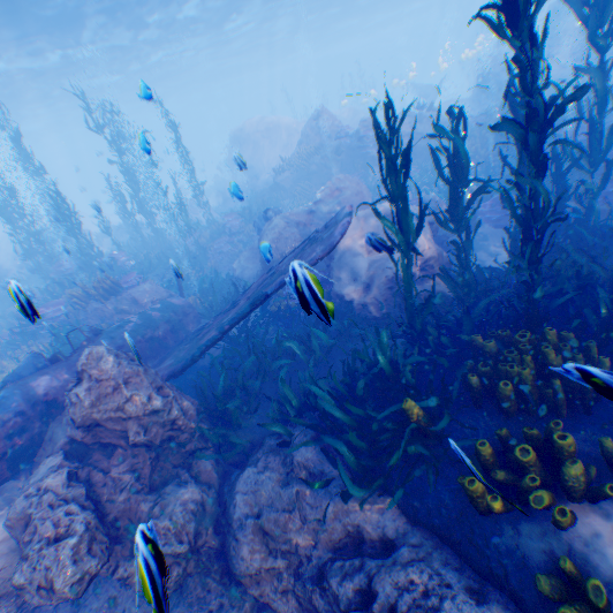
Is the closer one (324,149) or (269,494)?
(269,494)

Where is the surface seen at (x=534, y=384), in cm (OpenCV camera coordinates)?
(263, 91, 434)

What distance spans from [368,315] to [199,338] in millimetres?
3792

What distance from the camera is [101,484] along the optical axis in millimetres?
5369

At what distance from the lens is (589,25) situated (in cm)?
646

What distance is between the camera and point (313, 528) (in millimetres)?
4637

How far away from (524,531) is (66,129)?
65.5m

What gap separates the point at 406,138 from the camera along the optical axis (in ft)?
55.8

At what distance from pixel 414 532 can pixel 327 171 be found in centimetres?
1822

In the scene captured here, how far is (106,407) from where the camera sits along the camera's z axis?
534 cm

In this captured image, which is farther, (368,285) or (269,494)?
(368,285)

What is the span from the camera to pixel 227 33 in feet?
110

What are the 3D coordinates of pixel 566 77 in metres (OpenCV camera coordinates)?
(13.71, -12.04, 20.58)

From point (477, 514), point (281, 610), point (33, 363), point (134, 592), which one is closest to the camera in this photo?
point (477, 514)

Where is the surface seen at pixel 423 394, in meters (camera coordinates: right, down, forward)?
(1.58, 1.21, 5.01)

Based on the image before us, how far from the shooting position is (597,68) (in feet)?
22.1

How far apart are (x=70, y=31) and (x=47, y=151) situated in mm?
55518

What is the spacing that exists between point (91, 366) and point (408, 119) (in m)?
16.7

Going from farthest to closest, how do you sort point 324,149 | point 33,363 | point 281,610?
point 324,149
point 33,363
point 281,610

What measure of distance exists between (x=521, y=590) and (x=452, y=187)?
5307 millimetres

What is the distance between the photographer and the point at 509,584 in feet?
11.0

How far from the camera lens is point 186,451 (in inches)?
243
